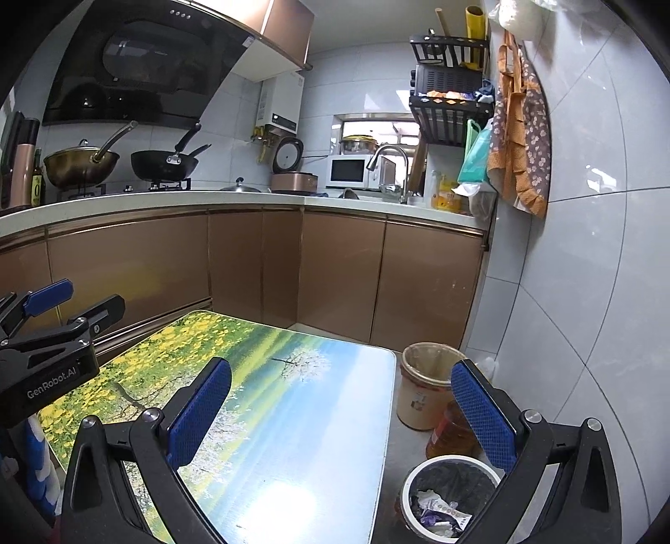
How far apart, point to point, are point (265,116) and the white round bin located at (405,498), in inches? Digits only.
77.8
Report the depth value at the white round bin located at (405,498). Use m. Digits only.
0.350
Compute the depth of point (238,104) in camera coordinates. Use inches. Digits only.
53.1
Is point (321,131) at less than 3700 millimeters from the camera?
yes
